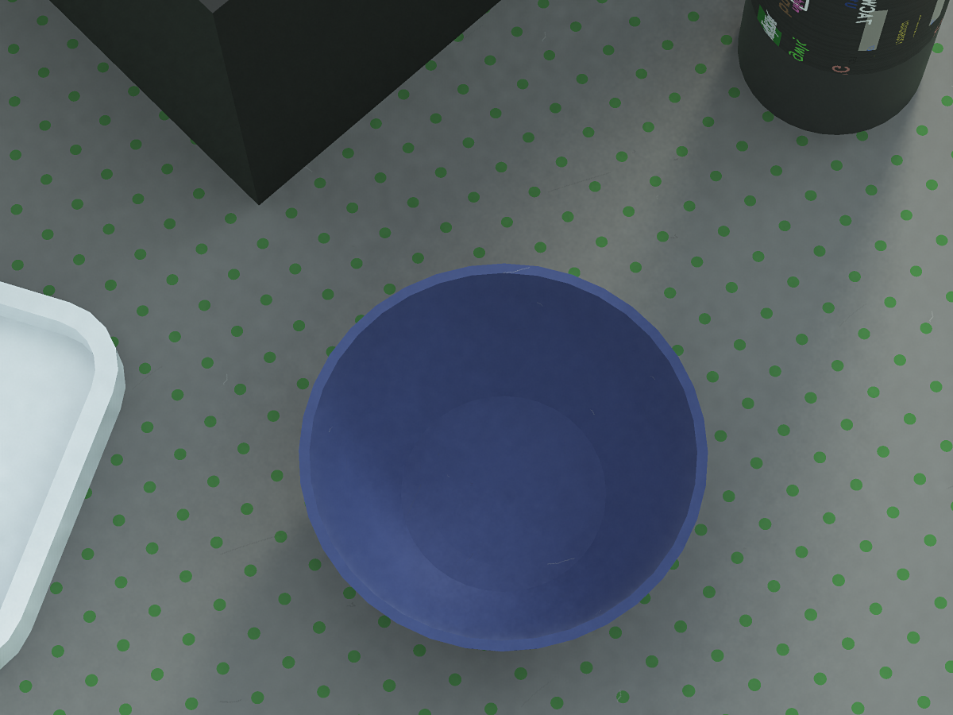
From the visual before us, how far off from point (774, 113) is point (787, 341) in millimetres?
77

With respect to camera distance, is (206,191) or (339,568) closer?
(339,568)

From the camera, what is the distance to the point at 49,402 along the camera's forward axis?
0.696 metres

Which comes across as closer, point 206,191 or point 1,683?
point 1,683

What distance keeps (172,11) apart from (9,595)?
0.173m

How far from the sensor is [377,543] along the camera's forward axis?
0.667 metres

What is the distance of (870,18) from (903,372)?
110mm

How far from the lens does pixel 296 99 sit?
687mm

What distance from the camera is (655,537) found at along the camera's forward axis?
0.657m

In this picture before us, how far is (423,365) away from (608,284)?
0.220 ft

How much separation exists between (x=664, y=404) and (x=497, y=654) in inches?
3.42

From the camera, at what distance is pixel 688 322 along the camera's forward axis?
70.6cm

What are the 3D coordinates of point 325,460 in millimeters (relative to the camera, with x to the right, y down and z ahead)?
(-43, 29, 659)

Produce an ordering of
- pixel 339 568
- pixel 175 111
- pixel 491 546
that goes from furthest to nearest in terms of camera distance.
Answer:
pixel 175 111 > pixel 491 546 > pixel 339 568

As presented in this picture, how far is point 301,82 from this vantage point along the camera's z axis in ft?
2.233

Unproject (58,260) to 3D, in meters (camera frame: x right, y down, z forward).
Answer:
(-0.130, -0.030, 0.716)

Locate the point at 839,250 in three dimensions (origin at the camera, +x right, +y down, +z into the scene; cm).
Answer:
(11.2, -3.3, 71.4)

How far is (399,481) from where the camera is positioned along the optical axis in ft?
2.241

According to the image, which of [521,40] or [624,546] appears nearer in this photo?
[624,546]

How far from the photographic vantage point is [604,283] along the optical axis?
2.332ft

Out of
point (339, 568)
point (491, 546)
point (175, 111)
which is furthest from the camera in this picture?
point (175, 111)

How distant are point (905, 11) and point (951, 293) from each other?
3.77 inches

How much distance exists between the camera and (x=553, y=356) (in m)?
0.686
